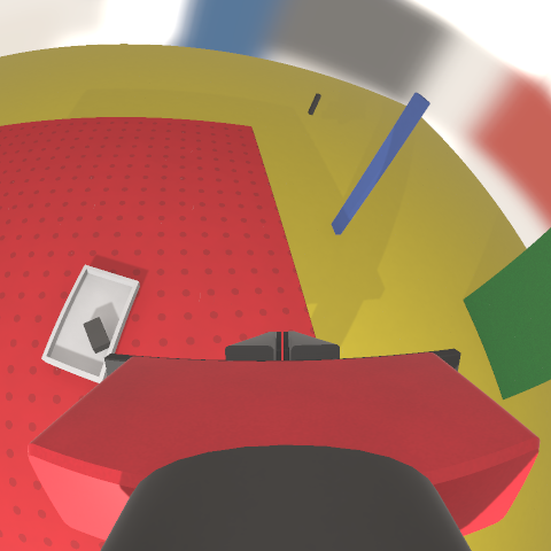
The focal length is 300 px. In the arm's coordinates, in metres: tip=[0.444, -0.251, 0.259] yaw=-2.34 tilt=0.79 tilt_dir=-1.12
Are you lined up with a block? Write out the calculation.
Block: pixel (96, 335)
Where the gripper would land if lowered straight down: (220, 406)
Offset right in the picture ≈ -0.165 m
Offset up in the picture ≈ 0.059 m
Picture right, in the arm's axes = (cos(yaw), sin(yaw)) = (cos(-2.34), sin(-2.34)) = (-0.696, -0.718)
Picture up, in the arm's axes = (-sin(yaw), cos(yaw)) = (0.718, -0.696)
Move = offset right × picture right + offset up × picture up = -0.165 × (-0.696, -0.718) + 0.059 × (0.718, -0.696) = (0.157, 0.077) m
New position = tip + move = (0.444, -0.251) + (0.157, 0.077) = (0.601, -0.174) m
Distance to move = √(0.157² + 0.077²) = 0.175 m
Lined up (within 0.02 m)? 0.175 ≥ 0.02, so no
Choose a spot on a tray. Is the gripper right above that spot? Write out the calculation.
Tray: pixel (84, 308)
Where the gripper would land if lowered straight down: (220, 406)
Offset right in the picture ≈ -0.199 m
Offset up in the picture ≈ 0.098 m
Picture right, in the arm's axes = (cos(yaw), sin(yaw)) = (cos(-2.34), sin(-2.34)) = (-0.696, -0.718)
Picture up, in the arm's axes = (-sin(yaw), cos(yaw)) = (0.718, -0.696)
Move = offset right × picture right + offset up × picture up = -0.199 × (-0.696, -0.718) + 0.098 × (0.718, -0.696) = (0.209, 0.075) m
New position = tip + move = (0.444, -0.251) + (0.209, 0.075) = (0.653, -0.176) m
Distance to move = √(0.209² + 0.075²) = 0.222 m
Lined up (within 0.02 m)? 0.222 ≥ 0.02, so no
